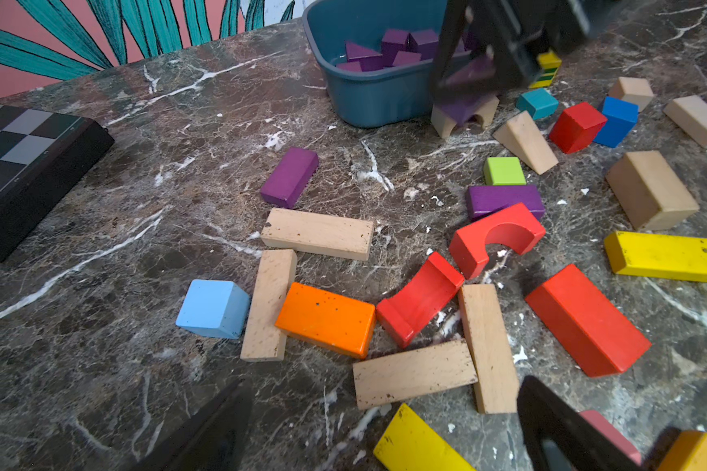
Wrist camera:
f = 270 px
Q1. If the camera rolled a half turn around its lens axis, which side of the image would the light blue cube at (213, 307) be on, right or left?
[A] left
[B] right
A1. [B]

Q2. Sweeping the long yellow bar at (681, 257) away from the light blue cube at (213, 307) means moving it which way in the image, right or left?
[A] right
[B] left
A2. [A]

Q3. Would the light blue cube at (213, 307) have a smaller row number than the green cube at (504, 170) in an image array where row 0 is the top?
[A] yes
[B] no
A3. [B]

Q4. Counting the green cube at (504, 170) and the orange block at (326, 318), how many lie further left in the image than the orange block at (326, 318): one or none?
[A] none
[B] one
A4. [A]

Q5. Would someone who claims the long yellow bar at (681, 257) lies right of the image centre be mistaken?
[A] yes
[B] no
A5. [B]

Q6. Counting pixel columns from the left edge, does the tan bar at (270, 304) sit in a lower-numbered column than the green cube at (504, 170)?
[A] yes
[B] no
A6. [A]

